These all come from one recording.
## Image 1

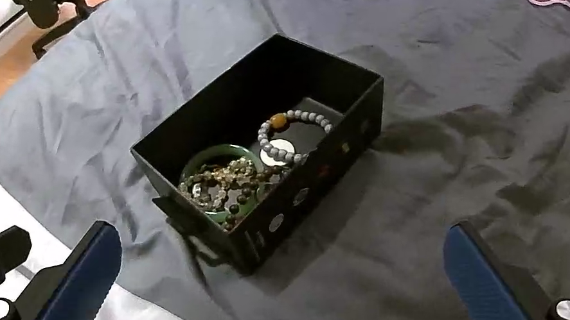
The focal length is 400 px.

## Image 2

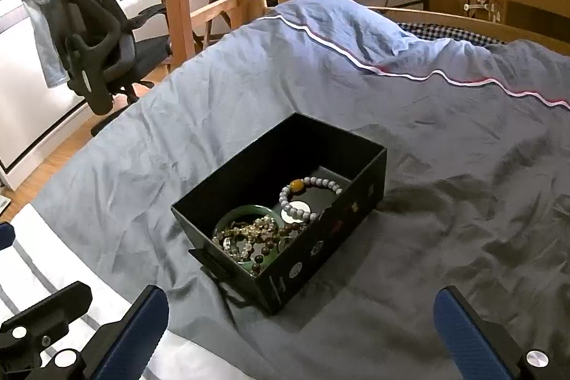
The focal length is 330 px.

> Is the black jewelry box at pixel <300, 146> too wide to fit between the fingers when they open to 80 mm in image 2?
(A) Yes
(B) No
A
